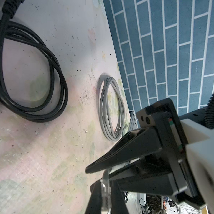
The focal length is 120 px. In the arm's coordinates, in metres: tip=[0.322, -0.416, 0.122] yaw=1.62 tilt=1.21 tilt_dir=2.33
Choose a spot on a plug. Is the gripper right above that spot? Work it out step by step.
Plug: at (105, 191)
Spot straight below the gripper: (21, 172)
Gap right in the image ≈ -0.008 m (measured in the arm's xy plane; from this camera angle, the point appears right of the landing spot)
Gap up in the image ≈ 0.000 m
Image right, in the arm's axes = (cos(yaw), sin(yaw)) = (cos(1.62), sin(1.62)) = (-0.049, 0.999)
Image up, in the arm's axes = (-sin(yaw), cos(yaw)) = (-0.999, -0.049)
Move = gap right · image right + gap up · image up = -0.008 · (-0.049, 0.999) + 0.000 · (-0.999, -0.049) = (0.000, -0.008) m
New position = tip + move = (0.322, -0.416) + (0.000, -0.008) = (0.322, -0.424) m
Length of the move = √(0.000² + (-0.008)²) = 0.008 m
Lined up (within 0.02 m)? 0.008 < 0.02, so yes
